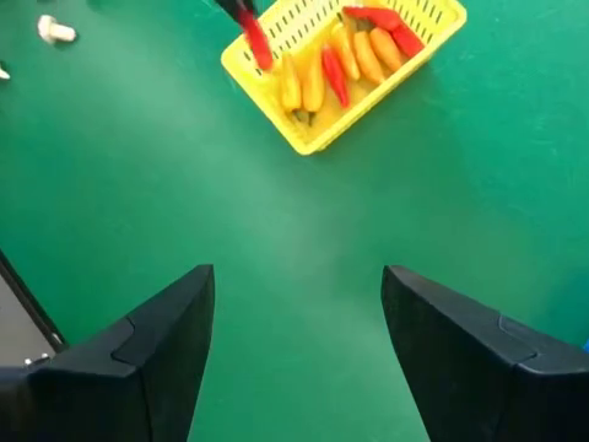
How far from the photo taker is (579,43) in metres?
0.324

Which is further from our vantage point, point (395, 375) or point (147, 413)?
point (395, 375)

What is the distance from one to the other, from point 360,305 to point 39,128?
39.4 centimetres

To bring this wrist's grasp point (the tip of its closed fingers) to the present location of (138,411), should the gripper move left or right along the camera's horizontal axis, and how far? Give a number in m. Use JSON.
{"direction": "left", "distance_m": 0.026}

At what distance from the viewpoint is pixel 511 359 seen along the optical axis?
6.3 centimetres

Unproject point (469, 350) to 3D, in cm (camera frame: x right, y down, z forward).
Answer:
(3.1, 2.3, 7.2)

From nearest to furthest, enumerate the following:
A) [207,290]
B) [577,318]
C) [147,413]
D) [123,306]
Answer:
[147,413] < [207,290] < [577,318] < [123,306]

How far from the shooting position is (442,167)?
1.107ft

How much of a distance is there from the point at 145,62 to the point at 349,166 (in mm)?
241

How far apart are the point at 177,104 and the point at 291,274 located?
204 millimetres

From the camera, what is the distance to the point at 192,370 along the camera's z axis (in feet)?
0.270

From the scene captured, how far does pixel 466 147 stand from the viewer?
0.335m

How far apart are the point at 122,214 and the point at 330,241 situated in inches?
8.43

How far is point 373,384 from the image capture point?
33.4cm

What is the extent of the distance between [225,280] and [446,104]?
0.246 m

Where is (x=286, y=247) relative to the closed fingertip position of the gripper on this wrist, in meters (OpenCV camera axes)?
(-0.012, 0.005, 0.250)

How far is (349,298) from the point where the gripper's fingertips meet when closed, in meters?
0.243

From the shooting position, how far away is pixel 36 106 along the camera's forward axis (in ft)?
1.422

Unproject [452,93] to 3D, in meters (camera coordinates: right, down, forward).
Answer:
(0.131, -0.106, 0.340)

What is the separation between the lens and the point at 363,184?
1.147ft

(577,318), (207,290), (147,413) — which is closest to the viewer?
(147,413)

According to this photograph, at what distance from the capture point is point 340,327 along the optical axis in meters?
0.344

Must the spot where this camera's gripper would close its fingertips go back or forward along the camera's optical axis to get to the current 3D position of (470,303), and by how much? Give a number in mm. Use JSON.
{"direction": "back", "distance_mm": 26}

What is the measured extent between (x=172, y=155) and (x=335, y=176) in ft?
0.537

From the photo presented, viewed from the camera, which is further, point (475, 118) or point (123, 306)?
point (123, 306)

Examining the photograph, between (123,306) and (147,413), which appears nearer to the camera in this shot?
(147,413)

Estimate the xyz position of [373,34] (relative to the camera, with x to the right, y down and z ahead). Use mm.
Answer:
(67, -158, 341)
